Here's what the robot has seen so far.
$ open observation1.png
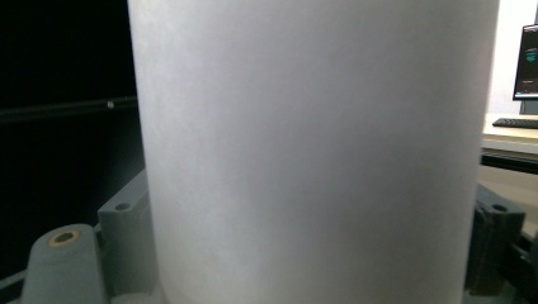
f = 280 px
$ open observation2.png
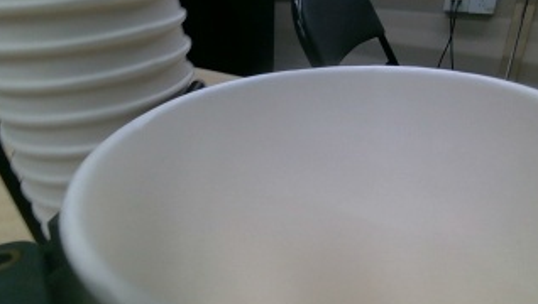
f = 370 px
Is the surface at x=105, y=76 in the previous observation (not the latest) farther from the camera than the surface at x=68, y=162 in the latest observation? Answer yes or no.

yes

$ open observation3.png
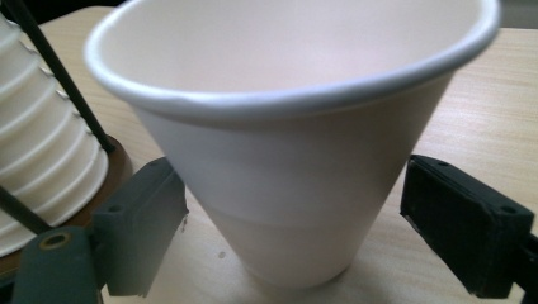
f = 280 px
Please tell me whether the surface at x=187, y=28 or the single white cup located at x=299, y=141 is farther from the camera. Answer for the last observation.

the surface at x=187, y=28

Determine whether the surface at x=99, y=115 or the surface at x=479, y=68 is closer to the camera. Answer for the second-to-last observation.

the surface at x=99, y=115

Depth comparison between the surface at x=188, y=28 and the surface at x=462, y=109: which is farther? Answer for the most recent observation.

the surface at x=462, y=109

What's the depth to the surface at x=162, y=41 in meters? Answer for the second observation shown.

0.150 meters

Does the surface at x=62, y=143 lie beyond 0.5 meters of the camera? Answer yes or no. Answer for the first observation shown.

yes

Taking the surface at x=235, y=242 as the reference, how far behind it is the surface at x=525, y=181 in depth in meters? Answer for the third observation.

0.054 meters

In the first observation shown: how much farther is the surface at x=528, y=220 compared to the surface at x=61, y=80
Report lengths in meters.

0.265 meters

